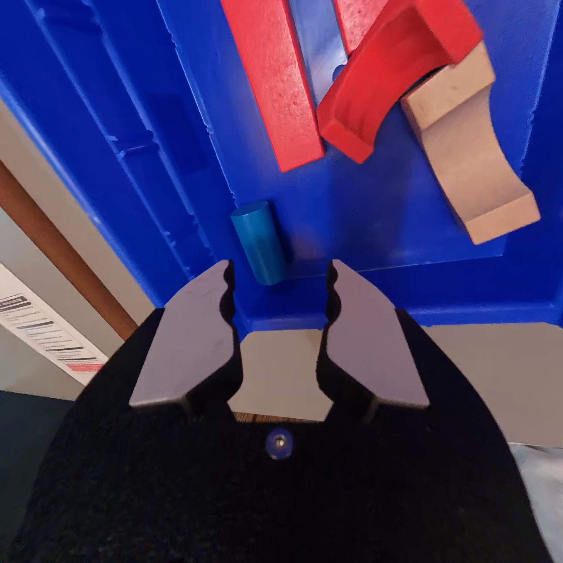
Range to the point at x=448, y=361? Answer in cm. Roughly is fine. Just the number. 7
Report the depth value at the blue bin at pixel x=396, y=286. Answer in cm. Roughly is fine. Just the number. 18
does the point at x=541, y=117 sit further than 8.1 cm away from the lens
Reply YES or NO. YES.
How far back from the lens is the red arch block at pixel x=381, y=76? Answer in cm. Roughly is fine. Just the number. 11
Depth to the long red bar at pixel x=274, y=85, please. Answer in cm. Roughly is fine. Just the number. 13
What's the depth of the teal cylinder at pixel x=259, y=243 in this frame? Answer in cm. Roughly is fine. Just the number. 17
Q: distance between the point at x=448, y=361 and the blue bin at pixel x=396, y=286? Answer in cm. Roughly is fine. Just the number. 11
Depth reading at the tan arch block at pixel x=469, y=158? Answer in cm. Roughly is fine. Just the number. 13
